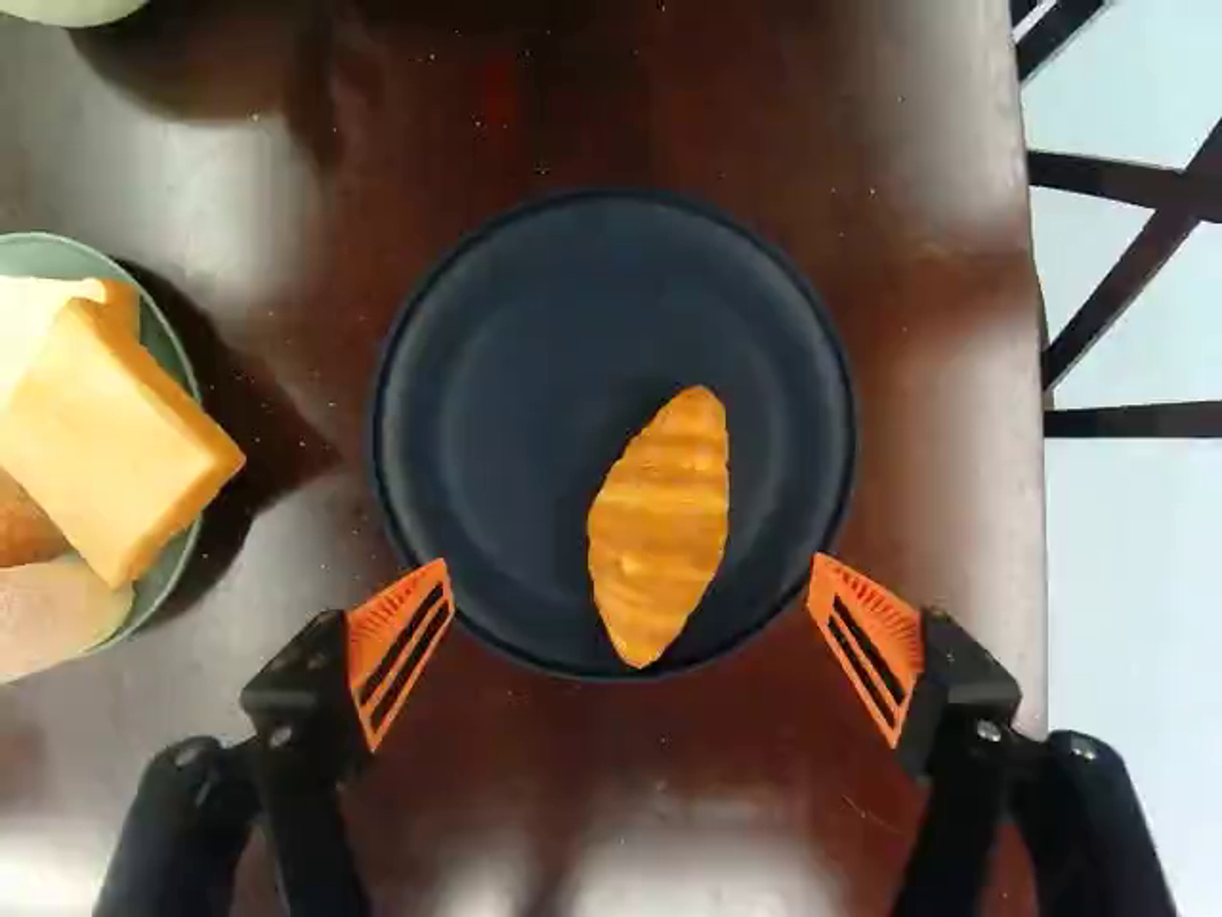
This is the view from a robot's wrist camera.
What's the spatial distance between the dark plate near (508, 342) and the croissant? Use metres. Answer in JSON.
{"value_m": 0.132}
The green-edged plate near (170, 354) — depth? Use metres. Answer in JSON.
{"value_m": 0.256}
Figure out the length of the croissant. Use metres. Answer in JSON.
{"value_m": 0.123}
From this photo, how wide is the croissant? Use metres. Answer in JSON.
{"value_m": 0.069}
